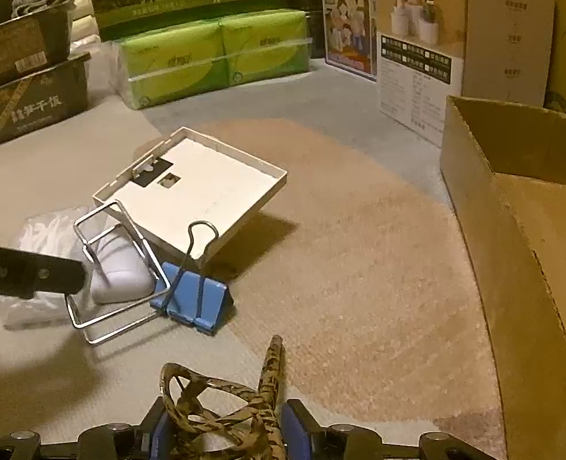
Could you estimate how far the white product box at pixel (459, 40) is from the camera?
A: 0.60 m
B: 0.32 m
B
Tell me how much more distant the spot at pixel (226, 195) is than the spot at pixel (545, 407).
A: 0.46 m
B: 0.25 m
C: 0.13 m
C
Is it the spot at pixel (392, 118) or the spot at pixel (361, 27) that's farther from the camera?
A: the spot at pixel (392, 118)
B: the spot at pixel (361, 27)
B
At what distance from the camera does the open cardboard box at pixel (517, 230) appear?
A: 0.35 m
B: 1.41 m
C: 0.70 m
D: 0.17 m
D
Give an estimate of the distance between the spot at pixel (392, 118) and the open cardboard box at pixel (517, 230).
A: 0.30 m
B: 0.15 m
C: 0.07 m
A
When you look at this picture and think about how far things are from the camera, which would you say is nearer, the spot at pixel (557, 116) or the spot at pixel (346, 75)?
A: the spot at pixel (346, 75)
B: the spot at pixel (557, 116)
B
What depth would a depth sensor at the camera report for the spot at pixel (179, 49)?
A: 0.75 m
B: 0.51 m
C: 1.11 m
B
